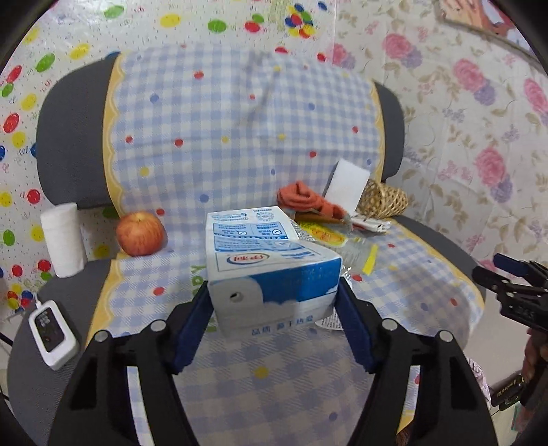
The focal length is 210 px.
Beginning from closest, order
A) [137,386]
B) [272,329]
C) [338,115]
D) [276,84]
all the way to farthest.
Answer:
[272,329] < [137,386] < [276,84] < [338,115]

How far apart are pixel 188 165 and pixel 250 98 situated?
14.6cm

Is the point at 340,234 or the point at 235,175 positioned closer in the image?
the point at 340,234

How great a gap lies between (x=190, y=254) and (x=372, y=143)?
448 millimetres

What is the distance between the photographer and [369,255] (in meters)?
0.249

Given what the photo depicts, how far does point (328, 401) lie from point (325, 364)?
35 mm

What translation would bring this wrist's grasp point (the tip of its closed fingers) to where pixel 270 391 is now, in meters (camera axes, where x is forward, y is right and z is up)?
(0.007, -0.002, -0.096)

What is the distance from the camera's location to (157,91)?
0.235 m

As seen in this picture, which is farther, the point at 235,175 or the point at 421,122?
the point at 421,122

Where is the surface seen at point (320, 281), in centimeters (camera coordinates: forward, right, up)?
(9.6, 2.2, -2.3)

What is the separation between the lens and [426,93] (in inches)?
15.90

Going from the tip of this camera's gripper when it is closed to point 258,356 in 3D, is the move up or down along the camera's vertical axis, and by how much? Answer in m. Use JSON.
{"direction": "down", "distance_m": 0.078}

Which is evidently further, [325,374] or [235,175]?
[235,175]

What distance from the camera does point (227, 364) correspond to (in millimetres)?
159

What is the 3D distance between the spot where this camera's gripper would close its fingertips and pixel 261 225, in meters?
0.047

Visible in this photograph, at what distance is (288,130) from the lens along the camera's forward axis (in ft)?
1.143

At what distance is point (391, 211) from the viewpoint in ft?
1.414

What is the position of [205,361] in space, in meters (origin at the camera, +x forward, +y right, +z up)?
(0.160, -0.062, -0.118)

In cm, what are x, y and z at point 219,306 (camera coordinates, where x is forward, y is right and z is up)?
(8.7, -2.4, -3.3)

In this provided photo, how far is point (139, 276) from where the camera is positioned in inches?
9.87

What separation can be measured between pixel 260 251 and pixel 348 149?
38.9cm

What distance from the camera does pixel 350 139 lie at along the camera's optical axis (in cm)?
40.4

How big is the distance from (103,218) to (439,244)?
784 millimetres

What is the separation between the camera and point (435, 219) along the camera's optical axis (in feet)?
1.713

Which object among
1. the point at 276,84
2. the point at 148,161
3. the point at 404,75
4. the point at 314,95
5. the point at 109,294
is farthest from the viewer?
the point at 404,75

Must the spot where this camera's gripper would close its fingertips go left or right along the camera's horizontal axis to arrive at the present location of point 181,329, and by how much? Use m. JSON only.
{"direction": "left", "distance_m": 0.035}

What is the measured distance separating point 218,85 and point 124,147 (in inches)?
6.80
